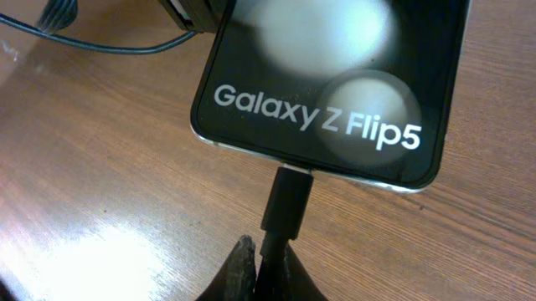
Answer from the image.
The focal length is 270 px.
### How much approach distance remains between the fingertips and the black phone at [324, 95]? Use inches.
0.3

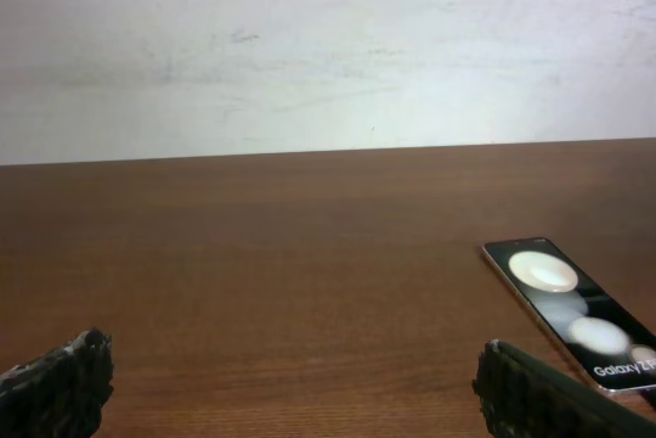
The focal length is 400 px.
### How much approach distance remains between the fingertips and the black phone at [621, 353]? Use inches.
5.6

